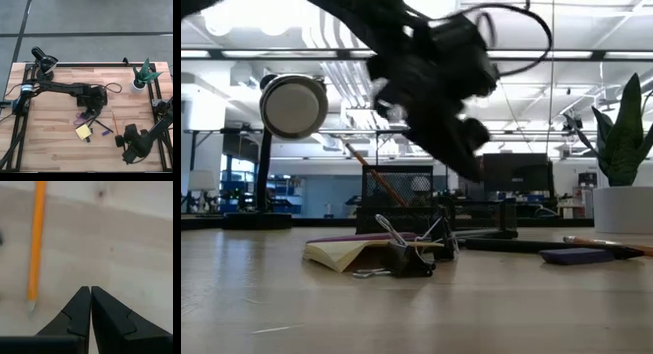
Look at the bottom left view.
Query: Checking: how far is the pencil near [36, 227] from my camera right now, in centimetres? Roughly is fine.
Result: ~16 centimetres
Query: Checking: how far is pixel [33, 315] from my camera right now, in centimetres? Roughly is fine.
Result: ~16 centimetres
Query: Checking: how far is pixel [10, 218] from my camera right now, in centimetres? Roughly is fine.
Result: ~16 centimetres
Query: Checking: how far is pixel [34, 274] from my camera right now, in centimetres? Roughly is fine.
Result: ~16 centimetres
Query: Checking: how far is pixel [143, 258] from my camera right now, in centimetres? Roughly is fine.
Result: ~17 centimetres
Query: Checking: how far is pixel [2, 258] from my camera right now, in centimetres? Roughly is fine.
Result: ~16 centimetres
